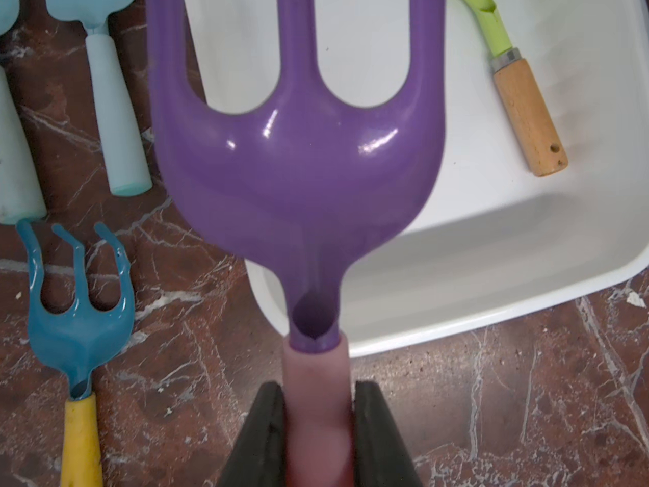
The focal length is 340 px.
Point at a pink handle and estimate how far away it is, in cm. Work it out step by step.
Location: (314, 374)
Edge pixels: (286, 424), (351, 423)
Size in pixels = sqrt((351 - 286)**2 + (424 - 423)**2) = 65 px
Real size ~ 1.5 cm
Depth = focal length * real size / size in pixels = 340 * 1.5 / 65 = 7.8 cm
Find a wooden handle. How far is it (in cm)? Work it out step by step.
Location: (542, 147)
Edge pixels: (508, 64), (552, 173)
Size in pixels = sqrt((552 - 508)**2 + (173 - 64)**2) = 118 px
Real size ~ 7.8 cm
Depth = focal length * real size / size in pixels = 340 * 7.8 / 118 = 22.5 cm
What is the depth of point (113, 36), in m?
0.249
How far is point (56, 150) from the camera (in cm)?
24.4
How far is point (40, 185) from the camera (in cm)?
24.2
